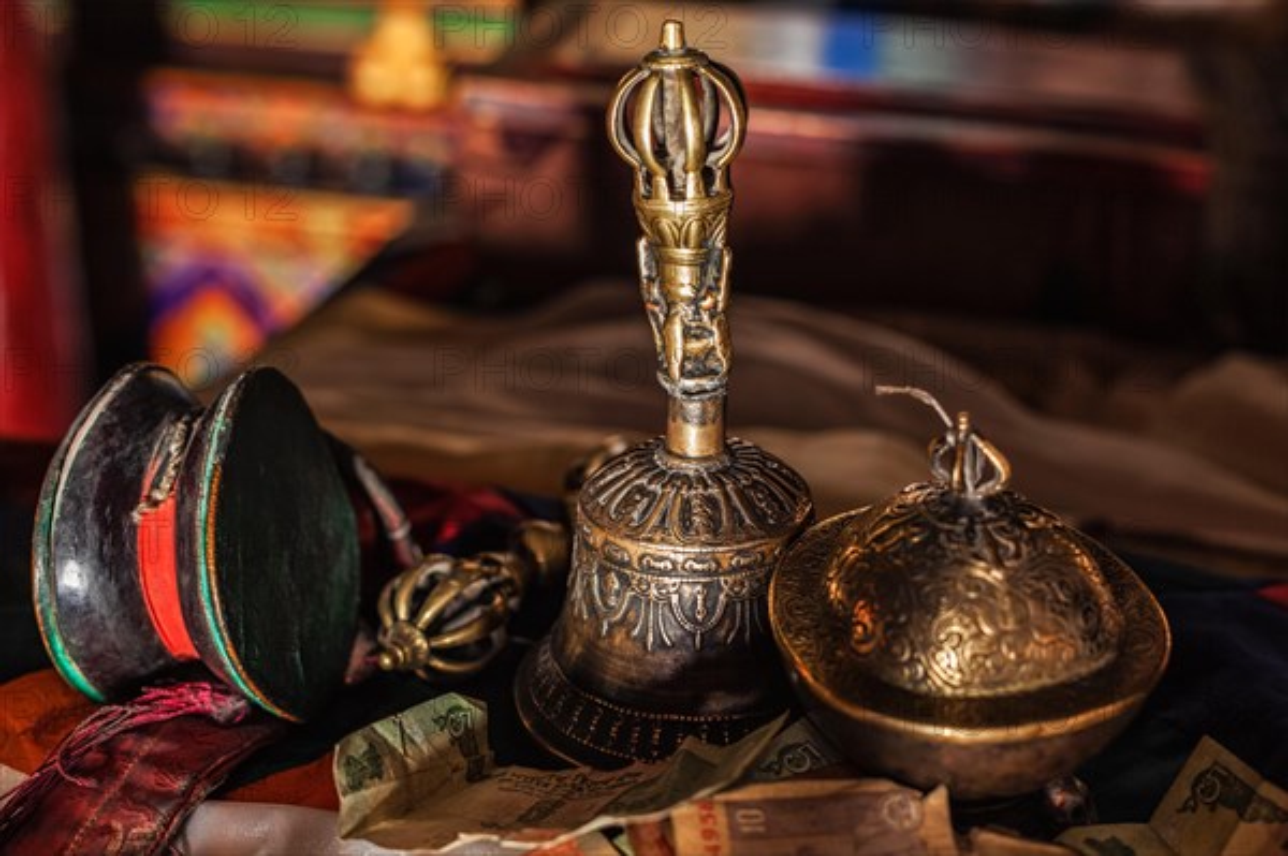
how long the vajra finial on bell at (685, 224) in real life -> 106mm
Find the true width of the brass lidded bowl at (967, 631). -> 89mm
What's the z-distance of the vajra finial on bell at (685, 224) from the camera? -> 623mm
